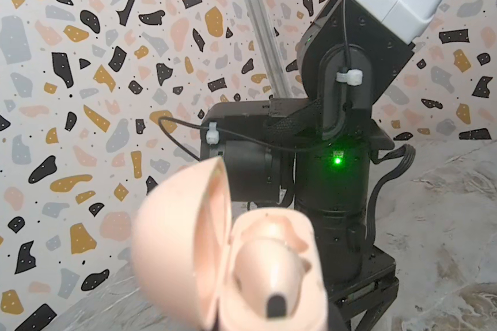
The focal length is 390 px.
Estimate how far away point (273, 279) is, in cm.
6.9
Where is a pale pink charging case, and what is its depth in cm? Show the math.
Pixel: (188, 240)
Edges: (198, 329), (314, 240)
Size in pixels = sqrt((314 - 198)^2 + (329 - 240)^2) = 146 px
Real size: about 2.8 cm
Distance = focal length * real size / size in pixels = 390 * 2.8 / 146 = 7.5 cm
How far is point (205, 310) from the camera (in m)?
0.072
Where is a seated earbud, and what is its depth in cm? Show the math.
Pixel: (268, 292)
Edges: (233, 269), (300, 285)
Size in pixels = sqrt((300 - 233)^2 + (285 - 269)^2) = 69 px
Real size: about 1.3 cm
Distance = focal length * real size / size in pixels = 390 * 1.3 / 69 = 7.3 cm
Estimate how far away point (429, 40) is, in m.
0.775
